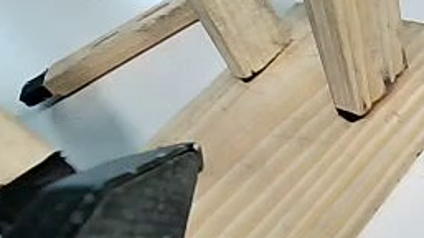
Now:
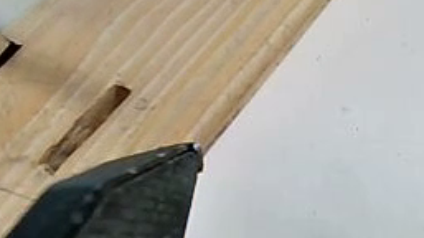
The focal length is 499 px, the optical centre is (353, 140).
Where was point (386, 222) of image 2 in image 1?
out of view
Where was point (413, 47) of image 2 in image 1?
out of view
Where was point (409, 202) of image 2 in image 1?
out of view
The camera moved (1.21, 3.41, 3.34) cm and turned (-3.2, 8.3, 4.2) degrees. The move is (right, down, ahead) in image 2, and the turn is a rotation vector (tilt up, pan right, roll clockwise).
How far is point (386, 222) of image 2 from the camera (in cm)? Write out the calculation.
In image 1: out of view, so can't triangulate
Estimated depth ≈ 14.0 cm
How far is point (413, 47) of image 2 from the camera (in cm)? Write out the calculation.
In image 1: out of view, so can't triangulate
Estimated depth ≈ 17.8 cm
